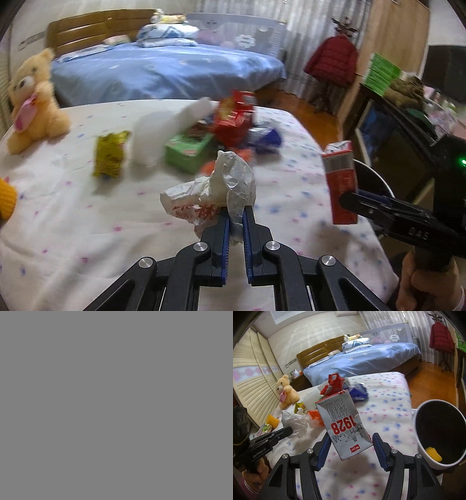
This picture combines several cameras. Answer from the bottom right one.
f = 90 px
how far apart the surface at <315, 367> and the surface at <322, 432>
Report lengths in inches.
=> Best guess: 55.6 in.
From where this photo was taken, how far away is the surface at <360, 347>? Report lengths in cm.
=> Approximately 134.5 cm.
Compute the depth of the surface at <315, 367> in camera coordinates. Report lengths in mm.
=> It's 1275 mm away.
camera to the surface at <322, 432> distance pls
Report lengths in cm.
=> 21.1 cm from the camera.
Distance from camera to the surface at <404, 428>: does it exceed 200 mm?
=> no
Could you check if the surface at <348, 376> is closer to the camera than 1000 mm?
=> yes
